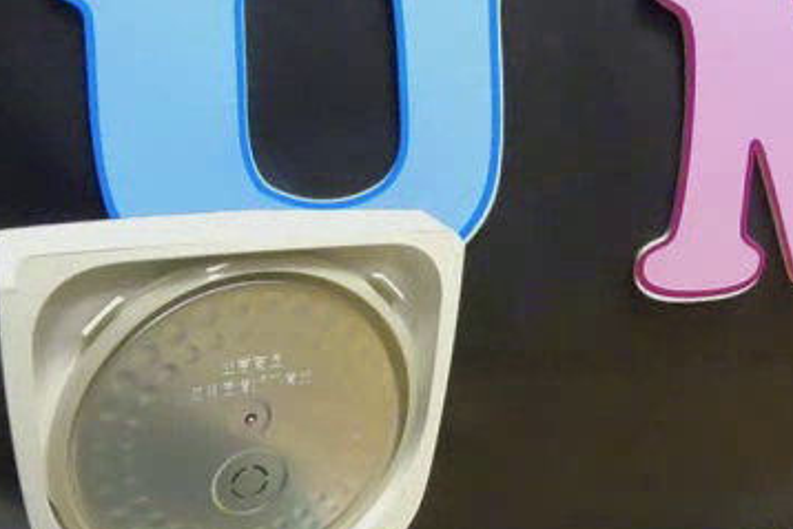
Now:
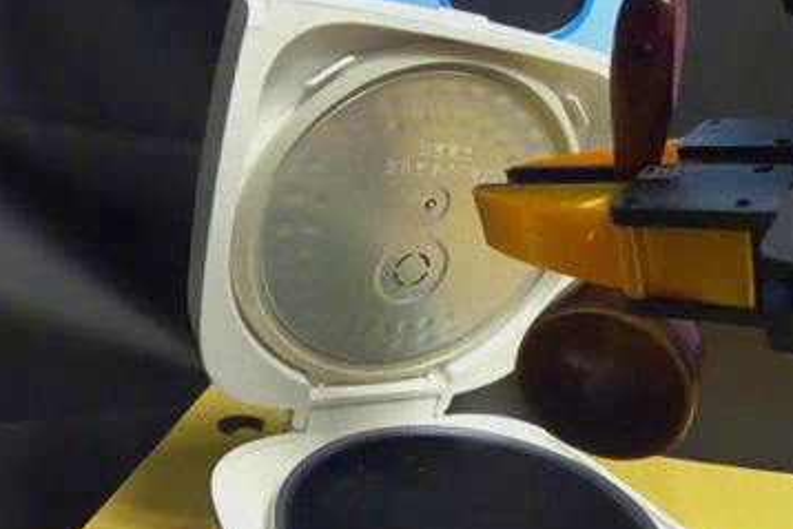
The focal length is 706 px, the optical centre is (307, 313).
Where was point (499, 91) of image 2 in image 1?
[295, 291]
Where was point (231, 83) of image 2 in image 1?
[2, 350]
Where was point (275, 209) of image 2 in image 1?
[86, 457]
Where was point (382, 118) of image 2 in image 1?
[173, 349]
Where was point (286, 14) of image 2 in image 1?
[39, 270]
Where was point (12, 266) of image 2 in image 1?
out of view
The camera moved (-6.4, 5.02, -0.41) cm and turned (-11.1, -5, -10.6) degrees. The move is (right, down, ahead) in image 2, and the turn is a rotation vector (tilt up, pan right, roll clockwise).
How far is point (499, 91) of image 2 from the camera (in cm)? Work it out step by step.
Same point in image 1: (295, 291)
Lens distortion: too large to triangulate
Depth by eye ≈ 32.4 cm
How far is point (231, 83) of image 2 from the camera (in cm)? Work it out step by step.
Same point in image 1: (2, 350)
Lens distortion: too large to triangulate
Depth by eye ≈ 27.5 cm
